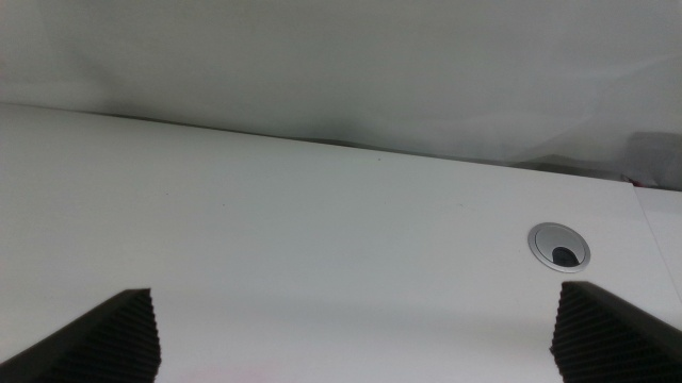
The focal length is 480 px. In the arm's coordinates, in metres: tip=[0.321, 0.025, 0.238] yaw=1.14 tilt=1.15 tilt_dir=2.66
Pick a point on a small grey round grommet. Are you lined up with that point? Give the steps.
Small grey round grommet: pixel (559, 248)
Where the gripper would land if lowered vertically: below the image
Offset right in the image ≈ 0.216 m
Offset up in the image ≈ 0.217 m
Image right, in the arm's axes = (cos(yaw), sin(yaw)) = (cos(1.14), sin(1.14)) = (0.418, 0.909)
Image up, in the arm's axes = (-sin(yaw), cos(yaw)) = (-0.909, 0.418)
Move = offset right × image right + offset up × image up = 0.216 × (0.418, 0.909) + 0.217 × (-0.909, 0.418) = (-0.107, 0.287) m
Target = tip + move = (0.321, 0.025) + (-0.107, 0.287) = (0.214, 0.312) m
Distance to move = √((-0.107)² + 0.287²) = 0.306 m
Lined up (within 0.02 m)? 0.306 ≥ 0.02, so no
